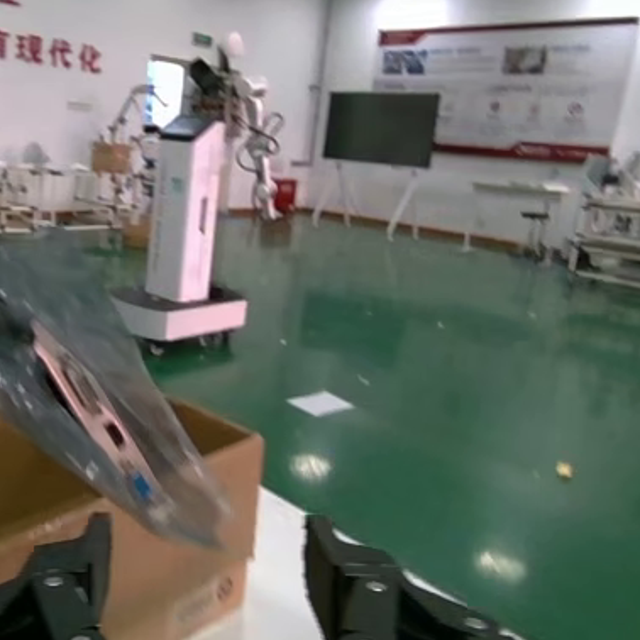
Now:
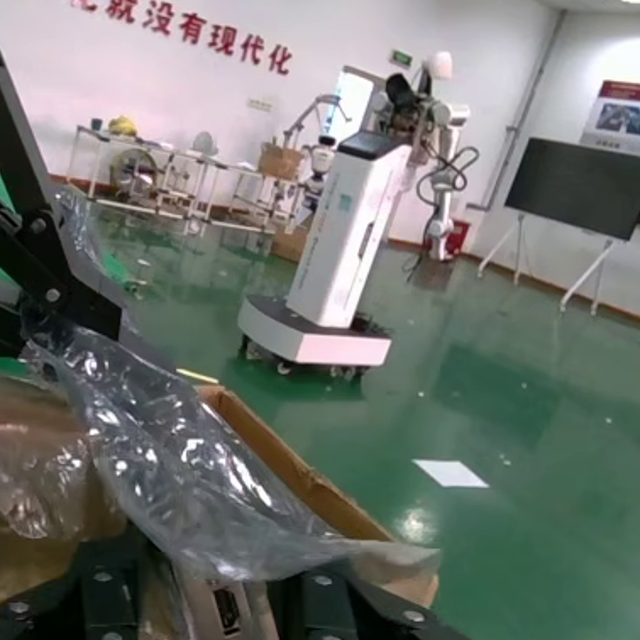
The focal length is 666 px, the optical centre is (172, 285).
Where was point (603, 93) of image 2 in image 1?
[382, 43]
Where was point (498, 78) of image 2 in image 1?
[292, 43]
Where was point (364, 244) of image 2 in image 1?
[203, 219]
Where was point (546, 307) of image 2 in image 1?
[376, 240]
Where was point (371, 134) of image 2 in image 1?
[187, 118]
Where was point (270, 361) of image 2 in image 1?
[143, 346]
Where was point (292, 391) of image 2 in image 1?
[169, 368]
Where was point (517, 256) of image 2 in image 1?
[343, 201]
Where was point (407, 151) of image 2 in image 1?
[221, 127]
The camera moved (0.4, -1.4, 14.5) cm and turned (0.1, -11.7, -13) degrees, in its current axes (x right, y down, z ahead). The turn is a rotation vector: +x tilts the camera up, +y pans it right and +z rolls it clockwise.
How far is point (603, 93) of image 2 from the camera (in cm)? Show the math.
Same point in image 1: (382, 43)
Lens distortion: small
Without the rotation = (382, 43) rotated by (-0.1, 11.7, 13) degrees = (599, 95)
Parallax in x = 599 - 603 = -4 px, too small to triangulate
Estimated depth ≈ 747.5 cm
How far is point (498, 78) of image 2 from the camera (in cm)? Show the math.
Same point in image 1: (292, 43)
Lens distortion: small
Without the rotation = (292, 43) rotated by (-0.1, 11.7, 13) degrees = (495, 79)
Parallax in x = 495 - 498 = -3 px, too small to triangulate
Estimated depth ≈ 833.7 cm
